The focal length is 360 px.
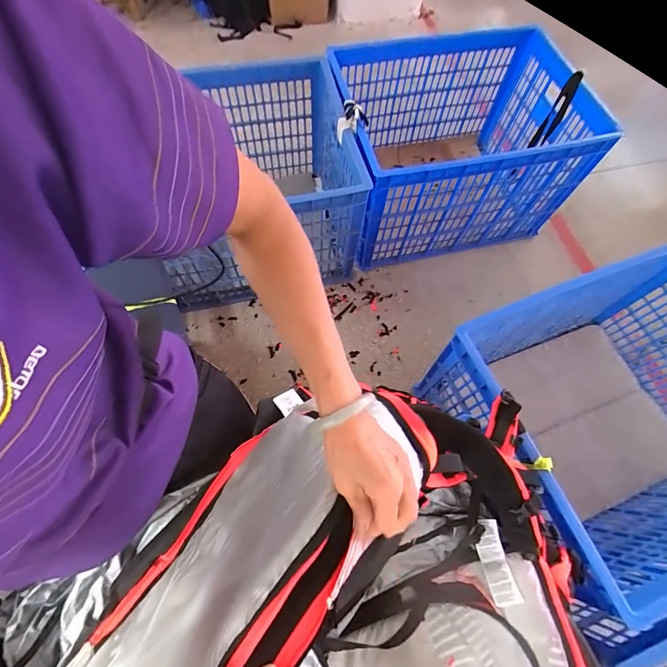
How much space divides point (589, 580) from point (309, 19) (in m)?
2.303

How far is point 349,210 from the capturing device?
107.3 centimetres

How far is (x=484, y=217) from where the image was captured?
1.301 meters

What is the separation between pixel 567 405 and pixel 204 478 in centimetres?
118.9

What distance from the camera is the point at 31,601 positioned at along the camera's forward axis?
0.531m

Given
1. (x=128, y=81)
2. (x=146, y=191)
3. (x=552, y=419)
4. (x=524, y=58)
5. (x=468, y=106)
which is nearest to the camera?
(x=128, y=81)

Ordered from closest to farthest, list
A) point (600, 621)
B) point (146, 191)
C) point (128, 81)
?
point (128, 81), point (146, 191), point (600, 621)

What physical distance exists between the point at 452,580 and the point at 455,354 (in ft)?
1.552

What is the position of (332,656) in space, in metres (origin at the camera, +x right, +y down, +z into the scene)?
(-0.002, 0.511, 0.577)

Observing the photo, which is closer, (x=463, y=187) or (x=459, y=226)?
(x=463, y=187)

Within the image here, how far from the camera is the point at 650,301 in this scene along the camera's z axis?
1149mm

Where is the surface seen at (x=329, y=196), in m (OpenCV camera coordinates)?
(-0.012, -0.380, 1.007)

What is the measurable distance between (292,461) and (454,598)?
453mm

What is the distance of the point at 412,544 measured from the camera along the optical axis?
61.5cm

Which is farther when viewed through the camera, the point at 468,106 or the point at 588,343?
the point at 468,106

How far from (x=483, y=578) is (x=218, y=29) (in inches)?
99.70

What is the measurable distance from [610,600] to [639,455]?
642 millimetres

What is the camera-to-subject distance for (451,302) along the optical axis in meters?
1.357

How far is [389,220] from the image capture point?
123.0cm

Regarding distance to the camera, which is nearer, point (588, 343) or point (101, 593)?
point (101, 593)

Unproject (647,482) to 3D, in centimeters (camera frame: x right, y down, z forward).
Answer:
(96.2, 45.6, 111.7)

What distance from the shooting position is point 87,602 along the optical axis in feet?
1.774

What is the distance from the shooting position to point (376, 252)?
1.375m
